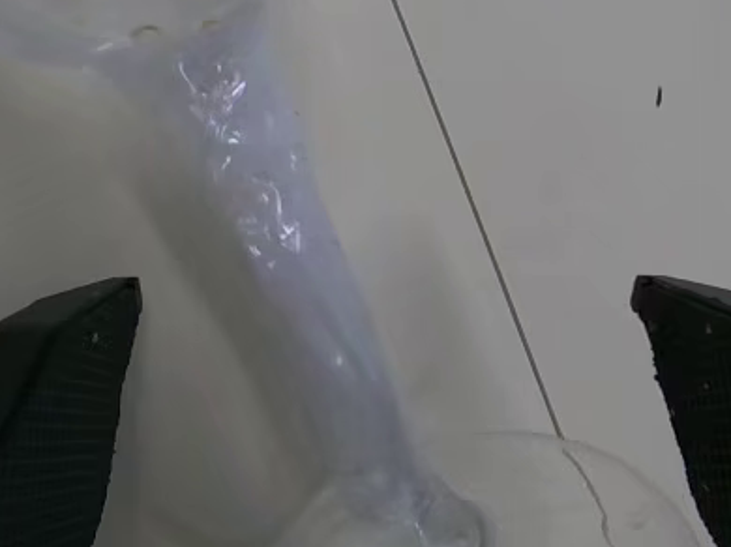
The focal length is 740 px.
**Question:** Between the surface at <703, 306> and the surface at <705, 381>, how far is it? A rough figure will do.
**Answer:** roughly 1cm

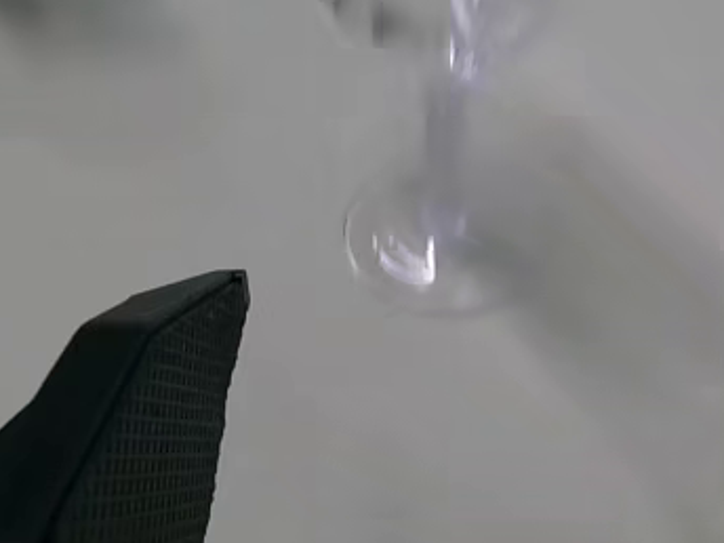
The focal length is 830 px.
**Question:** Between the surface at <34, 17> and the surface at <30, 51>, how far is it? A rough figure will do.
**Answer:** roughly 2cm

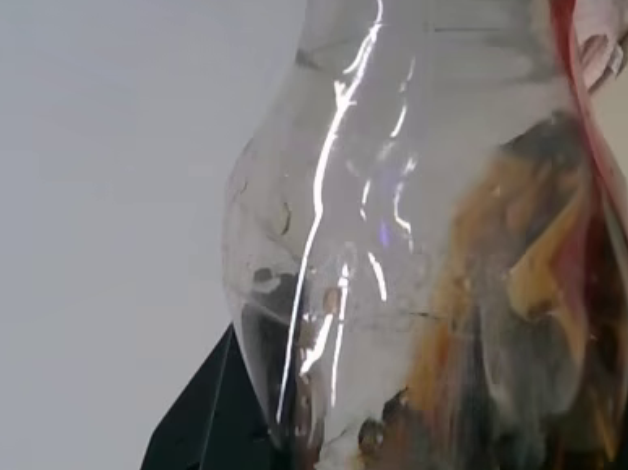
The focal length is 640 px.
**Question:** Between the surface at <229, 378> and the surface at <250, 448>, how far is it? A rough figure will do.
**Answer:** roughly 1cm

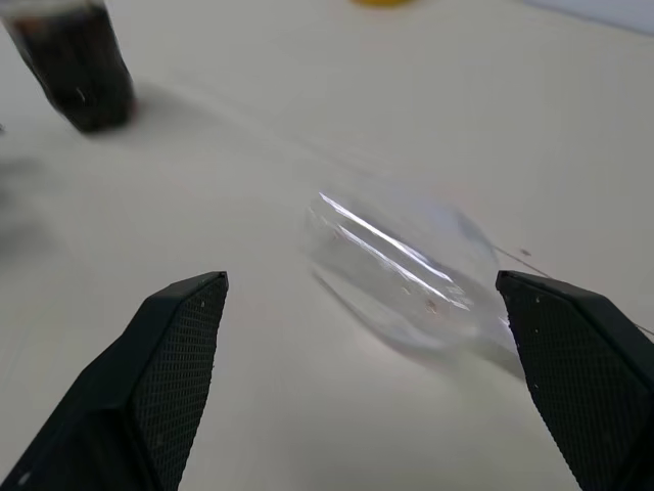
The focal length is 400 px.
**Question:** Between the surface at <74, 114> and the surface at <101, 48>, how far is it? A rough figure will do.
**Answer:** roughly 6cm

